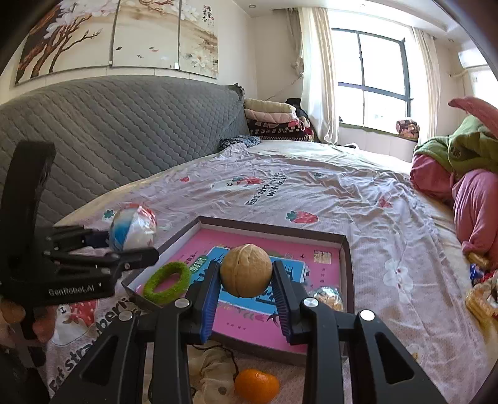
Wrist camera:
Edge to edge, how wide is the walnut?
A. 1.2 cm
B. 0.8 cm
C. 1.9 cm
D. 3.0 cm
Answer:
D. 3.0 cm
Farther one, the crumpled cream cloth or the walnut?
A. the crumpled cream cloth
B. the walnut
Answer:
A. the crumpled cream cloth
